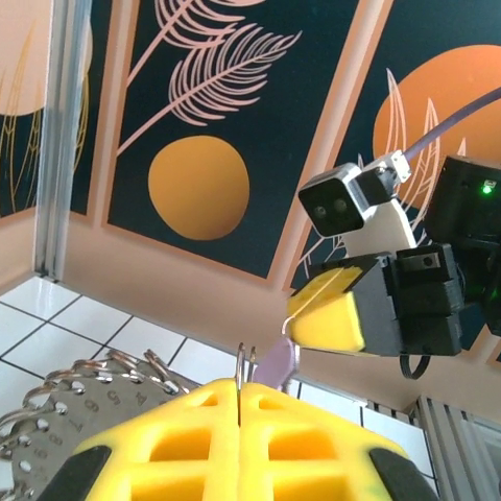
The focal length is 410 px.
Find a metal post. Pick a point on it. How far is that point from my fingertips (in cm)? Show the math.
Where the fingertips would meet: at (236, 403), depth ~ 9.4 cm
Metal post: at (52, 172), depth ~ 71.9 cm
Forward = object depth - fingertip depth = 71.9 - 9.4 = 62.5 cm
Right of the fingertips ~ -31.3 cm
Down from the fingertips ~ -17.4 cm
Distance = sqrt(forward**2 + right**2 + down**2) = sqrt(62.5**2 + (-31.3)**2 + (-17.4)**2) = 72.0 cm
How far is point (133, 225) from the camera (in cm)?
74.7
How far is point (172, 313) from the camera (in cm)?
78.8
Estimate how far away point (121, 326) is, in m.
0.68
